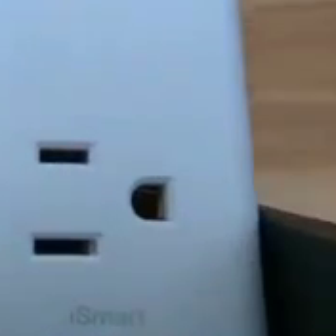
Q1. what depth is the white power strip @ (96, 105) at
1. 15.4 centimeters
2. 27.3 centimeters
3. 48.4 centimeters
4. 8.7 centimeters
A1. 4.

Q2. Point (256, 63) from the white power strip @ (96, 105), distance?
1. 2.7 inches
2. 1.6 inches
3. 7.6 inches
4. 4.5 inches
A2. 1.

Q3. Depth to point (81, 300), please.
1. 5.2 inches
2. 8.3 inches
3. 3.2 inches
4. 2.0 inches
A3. 3.

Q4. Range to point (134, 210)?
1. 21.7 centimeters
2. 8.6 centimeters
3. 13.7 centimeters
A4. 2.

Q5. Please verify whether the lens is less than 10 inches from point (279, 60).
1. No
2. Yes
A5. 2.

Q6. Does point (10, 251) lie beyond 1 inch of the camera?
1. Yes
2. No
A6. 1.

